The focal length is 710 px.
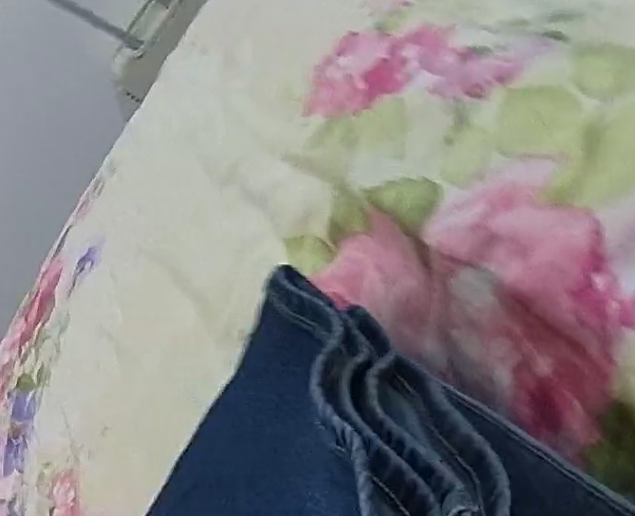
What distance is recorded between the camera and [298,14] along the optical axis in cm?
56.9

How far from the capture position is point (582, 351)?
21.1 cm

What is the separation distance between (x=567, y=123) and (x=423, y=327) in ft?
0.336

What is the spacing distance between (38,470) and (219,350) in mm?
309

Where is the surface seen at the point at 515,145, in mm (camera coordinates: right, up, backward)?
(76, 46, -270)

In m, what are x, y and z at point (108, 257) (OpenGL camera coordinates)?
(-0.204, 0.007, -0.678)

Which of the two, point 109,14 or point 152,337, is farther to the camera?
point 109,14

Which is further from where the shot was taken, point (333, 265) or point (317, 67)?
point (317, 67)

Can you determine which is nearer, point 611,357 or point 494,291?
point 611,357

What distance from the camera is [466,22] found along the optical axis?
365mm

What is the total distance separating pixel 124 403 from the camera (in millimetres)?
486

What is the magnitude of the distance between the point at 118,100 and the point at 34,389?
137.8 cm

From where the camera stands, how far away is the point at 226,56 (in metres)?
0.682

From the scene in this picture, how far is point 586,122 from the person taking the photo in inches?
9.57

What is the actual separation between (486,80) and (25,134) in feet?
6.002

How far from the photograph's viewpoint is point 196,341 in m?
0.437

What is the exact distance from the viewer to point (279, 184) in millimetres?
436
